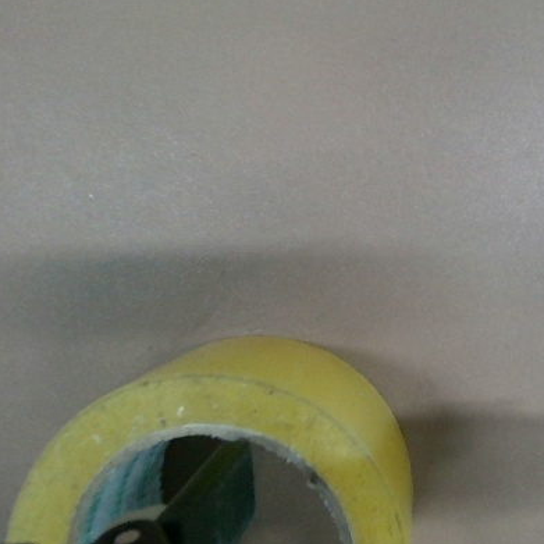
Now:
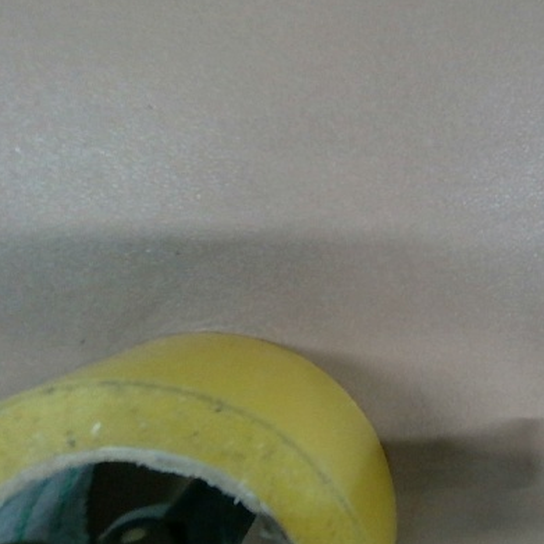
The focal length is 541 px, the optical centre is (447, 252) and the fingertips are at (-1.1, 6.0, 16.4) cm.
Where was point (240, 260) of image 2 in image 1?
[273, 275]
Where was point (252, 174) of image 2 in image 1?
[279, 205]
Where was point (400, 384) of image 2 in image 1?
[409, 370]
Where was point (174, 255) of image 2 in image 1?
[220, 274]
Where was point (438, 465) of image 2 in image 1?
[444, 434]
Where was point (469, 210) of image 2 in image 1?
[459, 224]
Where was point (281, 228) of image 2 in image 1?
[306, 248]
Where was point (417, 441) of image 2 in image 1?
[425, 415]
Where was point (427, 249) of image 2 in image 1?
[426, 258]
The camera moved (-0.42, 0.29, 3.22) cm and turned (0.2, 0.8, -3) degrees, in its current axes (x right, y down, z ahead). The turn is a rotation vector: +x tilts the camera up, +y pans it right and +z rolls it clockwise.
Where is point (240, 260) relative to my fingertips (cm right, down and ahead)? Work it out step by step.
In image 1: (273, 275)
Lens distortion: small
Without the rotation = (273, 275) rotated by (-0.2, -0.8, 3) degrees = (264, 268)
Parallax in x = 264 - 240 = 24 px
Pixels from centre = 264 - 447 = -183 px
Depth = (focal length * move right - pixels from centre * move ahead) / parallax = (541 * (-0.42) - (-183) * 3.22) / 24 = (-227.22 - (-589.26)) / 24 = 362.04 / 24 = 15.1 cm
Right of the camera = (x - centre x) * depth / focal length = (240 - 447) * 15.1 / 541 = -5.8 cm
Down from the camera = (y - centre y) * depth / focal length = (260 - 252) * 15.1 / 541 = 0.2 cm
From the fingertips = (right, down, depth) - fingertips = (-5.8, 0.2, 15.1) - (-1.1, 6.0, 16.4) = (-4.7, -5.8, -1.3) cm
If I closed now, would that point be between the fingertips? no
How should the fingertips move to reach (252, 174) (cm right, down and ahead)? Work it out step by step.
In image 1: (279, 205)
Lens distortion: small
Without the rotation = (279, 205) rotated by (-0.2, -0.8, 3) degrees = (273, 198)
Parallax in y = 198 - 174 = 24 px
Pixels from centre = 198 - 252 = -54 px
Depth = (focal length * move down - pixels from centre * move ahead) / parallax = (541 * 0.29 - (-54) * 3.22) / 24 = (156.89 - (-173.88)) / 24 = 330.77 / 24 = 13.8 cm
Right of the camera = (x - centre x) * depth / focal length = (252 - 447) * 13.8 / 541 = -5.0 cm
Down from the camera = (y - centre y) * depth / focal length = (174 - 252) * 13.8 / 541 = -2.0 cm
From the fingertips = (right, down, depth) - fingertips = (-5.0, -2.0, 13.8) - (-1.1, 6.0, 16.4) = (-3.9, -8.0, -2.6) cm
If I closed now, would that point be between the fingertips? no
